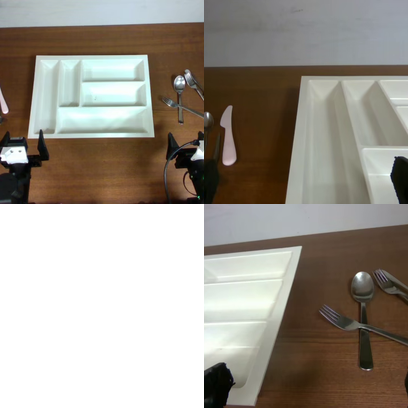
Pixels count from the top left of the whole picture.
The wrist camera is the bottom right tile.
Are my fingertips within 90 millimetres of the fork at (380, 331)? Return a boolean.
False
